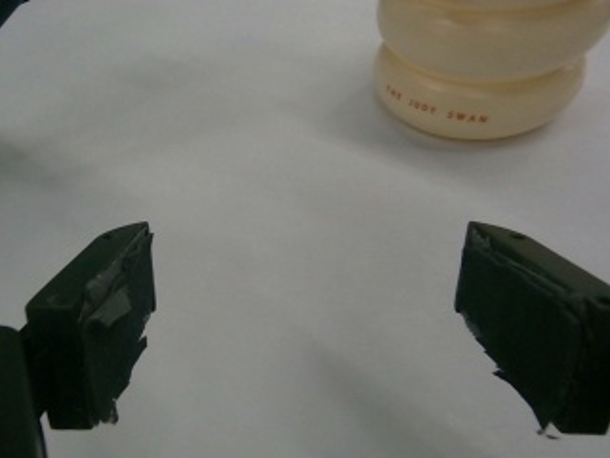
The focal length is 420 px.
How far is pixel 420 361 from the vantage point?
0.502 feet

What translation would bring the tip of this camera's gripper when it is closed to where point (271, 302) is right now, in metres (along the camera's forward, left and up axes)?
(0.060, 0.012, -0.024)

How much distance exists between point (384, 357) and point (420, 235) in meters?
0.06

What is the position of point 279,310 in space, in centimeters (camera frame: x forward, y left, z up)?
(16.9, 1.1, -3.3)

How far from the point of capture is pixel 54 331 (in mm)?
61

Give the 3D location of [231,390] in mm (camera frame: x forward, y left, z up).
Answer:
(150, 27, -59)

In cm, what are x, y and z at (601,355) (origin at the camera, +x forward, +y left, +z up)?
(6.6, -4.4, -1.9)

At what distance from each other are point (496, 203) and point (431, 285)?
0.182 ft

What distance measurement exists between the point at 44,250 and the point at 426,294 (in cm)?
18.3

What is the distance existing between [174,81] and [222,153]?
0.319 feet

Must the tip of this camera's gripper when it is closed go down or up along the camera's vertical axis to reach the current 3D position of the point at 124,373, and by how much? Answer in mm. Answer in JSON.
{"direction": "down", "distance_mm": 21}

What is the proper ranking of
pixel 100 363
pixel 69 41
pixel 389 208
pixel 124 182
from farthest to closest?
pixel 69 41 → pixel 124 182 → pixel 389 208 → pixel 100 363

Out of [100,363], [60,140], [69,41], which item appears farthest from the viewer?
[69,41]

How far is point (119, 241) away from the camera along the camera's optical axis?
0.08 metres

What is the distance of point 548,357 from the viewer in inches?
2.81

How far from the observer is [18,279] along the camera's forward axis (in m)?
0.19

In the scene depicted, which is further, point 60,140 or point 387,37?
point 60,140

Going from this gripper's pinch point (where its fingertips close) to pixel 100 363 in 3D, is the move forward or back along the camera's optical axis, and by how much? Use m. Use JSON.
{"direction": "back", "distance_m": 0.046}

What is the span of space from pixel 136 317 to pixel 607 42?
0.32 metres

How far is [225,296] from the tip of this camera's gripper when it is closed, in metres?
0.07

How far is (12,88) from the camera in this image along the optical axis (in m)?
0.31

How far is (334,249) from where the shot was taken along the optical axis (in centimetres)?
18.7

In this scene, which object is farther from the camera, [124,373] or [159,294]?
[159,294]

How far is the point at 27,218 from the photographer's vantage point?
214mm

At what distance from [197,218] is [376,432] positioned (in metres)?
0.12

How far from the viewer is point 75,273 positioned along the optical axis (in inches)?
2.78

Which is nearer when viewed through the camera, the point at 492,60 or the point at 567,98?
the point at 492,60
